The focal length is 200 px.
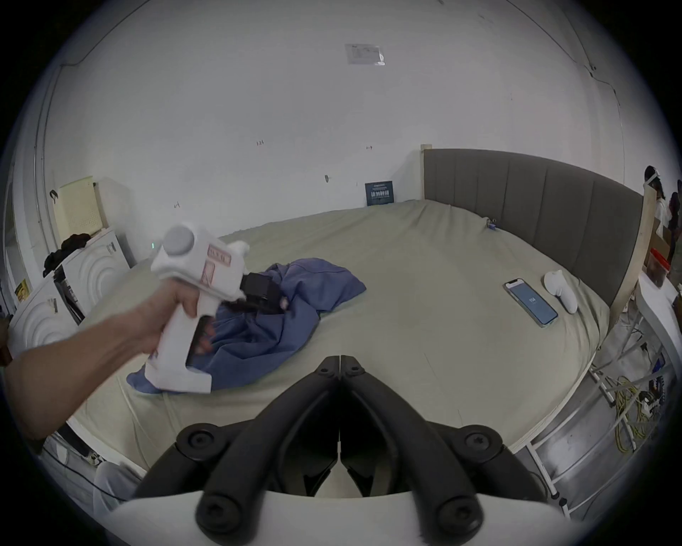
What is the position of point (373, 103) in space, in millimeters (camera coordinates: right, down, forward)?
(187, -974, 879)

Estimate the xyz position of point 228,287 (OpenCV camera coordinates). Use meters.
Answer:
(-0.138, 0.017, 0.221)

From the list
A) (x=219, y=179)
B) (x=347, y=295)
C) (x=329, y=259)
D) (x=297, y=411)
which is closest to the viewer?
(x=297, y=411)

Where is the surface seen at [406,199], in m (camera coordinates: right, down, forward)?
(0.419, -0.478, 1.206)

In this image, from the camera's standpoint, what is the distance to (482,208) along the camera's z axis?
644 mm

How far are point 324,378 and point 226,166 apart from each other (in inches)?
49.55

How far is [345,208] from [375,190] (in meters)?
0.218

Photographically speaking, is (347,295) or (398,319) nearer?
(398,319)

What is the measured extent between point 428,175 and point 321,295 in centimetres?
101.3

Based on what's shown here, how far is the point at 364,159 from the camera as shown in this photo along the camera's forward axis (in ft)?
3.451

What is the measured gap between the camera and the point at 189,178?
0.907 metres

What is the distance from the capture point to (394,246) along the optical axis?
1.905ft

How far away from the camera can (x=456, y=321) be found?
1.045 feet

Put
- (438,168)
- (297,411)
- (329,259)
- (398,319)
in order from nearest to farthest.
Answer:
(297,411)
(398,319)
(329,259)
(438,168)

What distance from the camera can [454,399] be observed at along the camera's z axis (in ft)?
0.679

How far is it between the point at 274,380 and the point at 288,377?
0.023m

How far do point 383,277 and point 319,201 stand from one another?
33.19 inches

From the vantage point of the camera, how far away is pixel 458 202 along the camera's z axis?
792mm

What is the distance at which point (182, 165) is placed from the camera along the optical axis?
33.64 inches

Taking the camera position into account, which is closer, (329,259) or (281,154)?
(329,259)

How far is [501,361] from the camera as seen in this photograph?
0.757ft

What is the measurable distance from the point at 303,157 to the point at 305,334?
1017mm

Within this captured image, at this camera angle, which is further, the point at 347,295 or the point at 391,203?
the point at 391,203
